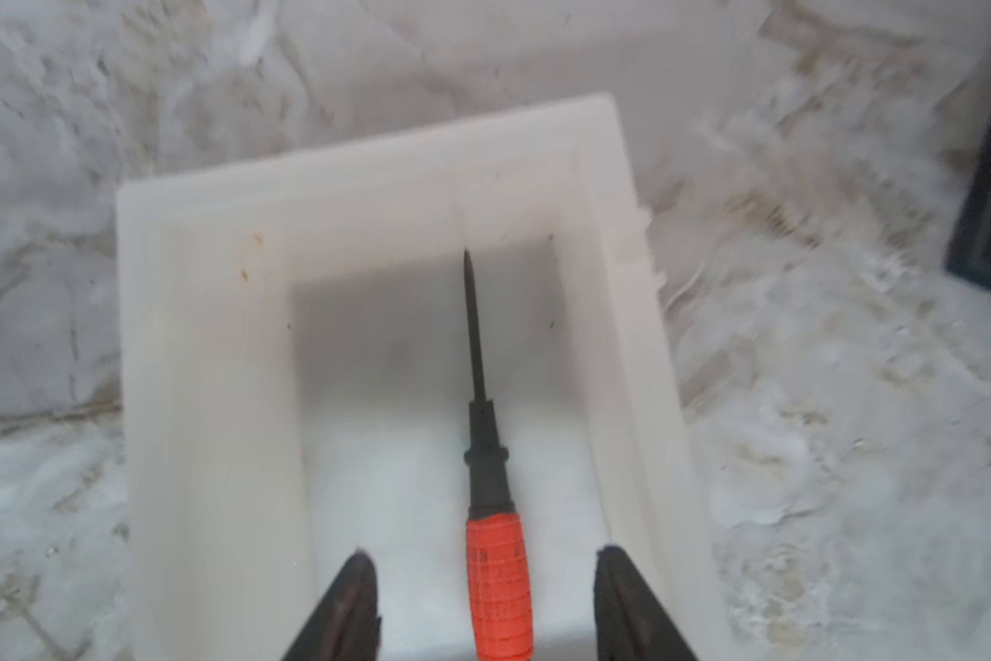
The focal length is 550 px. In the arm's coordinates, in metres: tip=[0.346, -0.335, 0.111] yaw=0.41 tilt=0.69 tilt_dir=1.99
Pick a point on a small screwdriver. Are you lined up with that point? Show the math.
Small screwdriver: at (482, 461)
Going straight down, the gripper lands at: (491, 484)
Offset right in the image ≈ -0.003 m
Offset up in the image ≈ 0.007 m
Image right, in the arm's axes = (cos(yaw), sin(yaw)) = (cos(0.41), sin(0.41)) = (0.917, 0.399)
Image up, in the arm's axes = (-sin(yaw), cos(yaw)) = (-0.399, 0.917)
Move = offset right * image right + offset up * image up = -0.003 * (0.917, 0.399) + 0.007 * (-0.399, 0.917) = (-0.006, 0.005) m
Target = tip + move = (0.346, -0.335) + (-0.006, 0.005) = (0.340, -0.330) m
Distance to move = sqrt((-0.006)^2 + 0.005^2) = 0.008 m
Lined up (within 0.02 m)? 0.008 < 0.02, so yes
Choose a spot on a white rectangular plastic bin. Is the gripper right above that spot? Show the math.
White rectangular plastic bin: at (210, 350)
Going straight down, the gripper lands at: (491, 484)
Offset right in the image ≈ -0.073 m
Offset up in the image ≈ 0.038 m
Image right, in the arm's axes = (cos(yaw), sin(yaw)) = (cos(0.41), sin(0.41)) = (0.917, 0.399)
Image up, in the arm's axes = (-sin(yaw), cos(yaw)) = (-0.399, 0.917)
Move = offset right * image right + offset up * image up = -0.073 * (0.917, 0.399) + 0.038 * (-0.399, 0.917) = (-0.082, 0.006) m
Target = tip + move = (0.346, -0.335) + (-0.082, 0.006) = (0.264, -0.329) m
Distance to move = sqrt((-0.082)^2 + 0.006^2) = 0.082 m
Lined up (within 0.02 m)? 0.082 >= 0.02, so no
